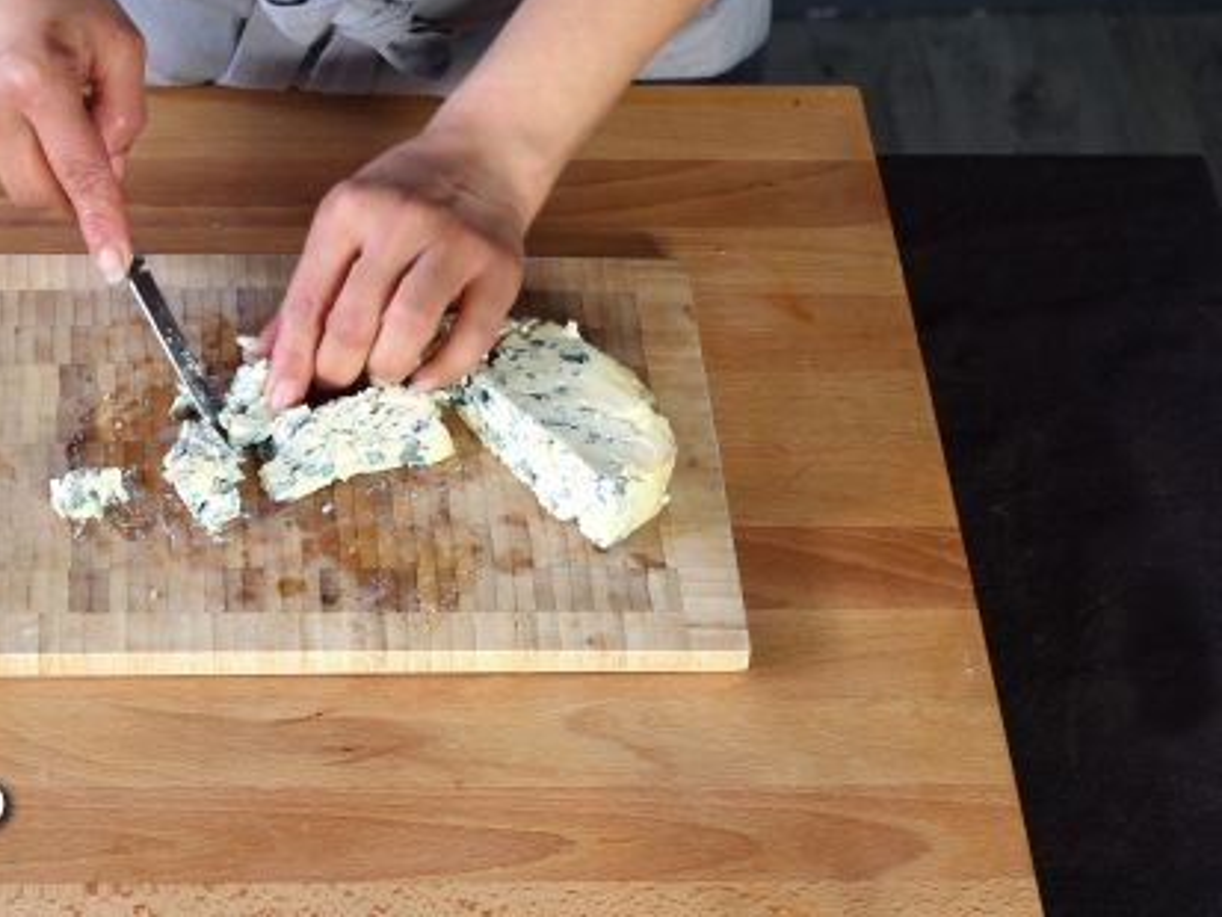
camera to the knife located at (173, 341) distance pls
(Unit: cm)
That's 143.6 cm.
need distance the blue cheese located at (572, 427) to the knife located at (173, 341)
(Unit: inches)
6.6 in or so.
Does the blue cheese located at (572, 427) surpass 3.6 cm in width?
Yep.
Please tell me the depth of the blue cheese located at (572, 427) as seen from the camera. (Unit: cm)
Estimated at 140.0 cm.
